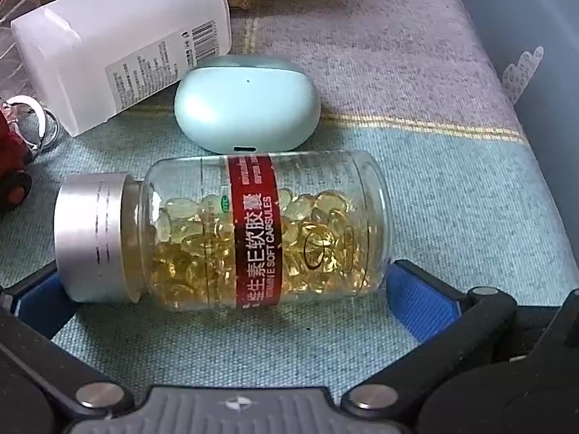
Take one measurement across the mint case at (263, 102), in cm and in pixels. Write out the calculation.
True size ≈ 5.9 cm
Endpoints: (173, 106), (321, 100)
Apparent size = √((321 - 173)² + (106 - 100)²) = 148 px
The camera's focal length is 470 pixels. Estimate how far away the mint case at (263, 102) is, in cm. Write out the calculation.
Distance from the camera = focal length × true size / apparent size = 470 × 5.9 / 148 = 18.7 cm
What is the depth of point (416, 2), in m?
0.276
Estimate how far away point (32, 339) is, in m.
0.070
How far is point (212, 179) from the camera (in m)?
0.123
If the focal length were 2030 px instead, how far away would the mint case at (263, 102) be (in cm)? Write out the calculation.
Distance from the camera = focal length × true size / apparent size = 2030 × 5.9 / 148 = 80.9 cm
